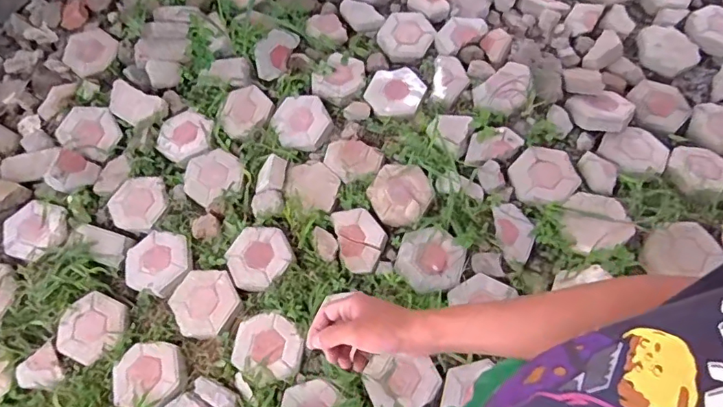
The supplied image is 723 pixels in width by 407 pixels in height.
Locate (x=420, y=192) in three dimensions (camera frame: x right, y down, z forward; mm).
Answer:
(186, -35, 1604)

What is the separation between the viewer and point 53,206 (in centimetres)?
160.1

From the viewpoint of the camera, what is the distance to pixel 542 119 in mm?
1662

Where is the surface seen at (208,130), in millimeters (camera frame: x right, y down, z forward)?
(-531, -252, 1732)

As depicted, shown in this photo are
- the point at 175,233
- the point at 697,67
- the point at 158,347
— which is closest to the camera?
the point at 158,347

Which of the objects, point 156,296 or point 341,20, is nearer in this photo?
point 156,296

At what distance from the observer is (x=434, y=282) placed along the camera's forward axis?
4.892 ft

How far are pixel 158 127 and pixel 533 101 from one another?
1.268 meters

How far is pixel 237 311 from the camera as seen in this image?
1.474m

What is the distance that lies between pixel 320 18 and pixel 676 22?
1299 mm

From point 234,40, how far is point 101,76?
20.28 inches

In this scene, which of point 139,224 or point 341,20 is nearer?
point 139,224

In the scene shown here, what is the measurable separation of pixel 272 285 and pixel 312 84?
733 mm

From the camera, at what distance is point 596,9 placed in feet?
6.100

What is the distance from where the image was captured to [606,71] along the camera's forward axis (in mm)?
1752

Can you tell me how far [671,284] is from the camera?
1.353 feet

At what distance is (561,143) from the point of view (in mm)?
1656

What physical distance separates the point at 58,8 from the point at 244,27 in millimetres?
787

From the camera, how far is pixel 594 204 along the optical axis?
1.522 metres

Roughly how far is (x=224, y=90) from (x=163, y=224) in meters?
0.533

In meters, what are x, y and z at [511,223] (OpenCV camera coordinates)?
(0.454, 0.060, 1.538)

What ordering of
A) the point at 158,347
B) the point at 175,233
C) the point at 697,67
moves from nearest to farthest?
the point at 158,347 < the point at 175,233 < the point at 697,67

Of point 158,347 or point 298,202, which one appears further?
point 298,202
